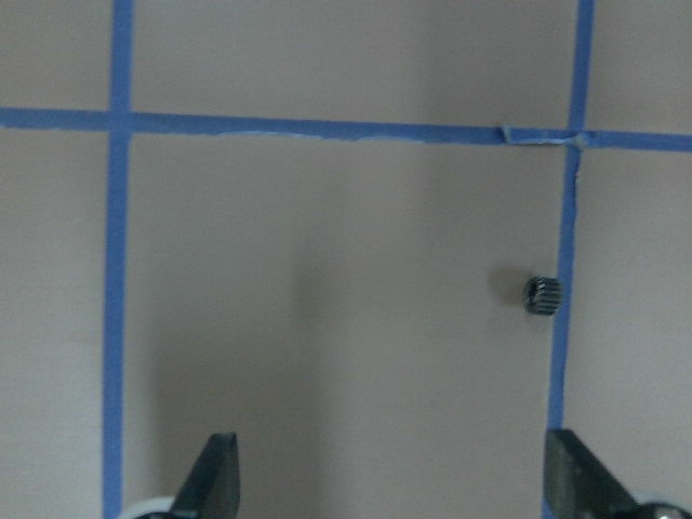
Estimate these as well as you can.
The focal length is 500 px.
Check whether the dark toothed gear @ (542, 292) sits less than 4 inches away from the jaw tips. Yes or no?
no

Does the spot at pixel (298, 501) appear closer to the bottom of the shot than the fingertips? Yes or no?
yes

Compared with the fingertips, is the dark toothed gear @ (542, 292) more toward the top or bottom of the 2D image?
top

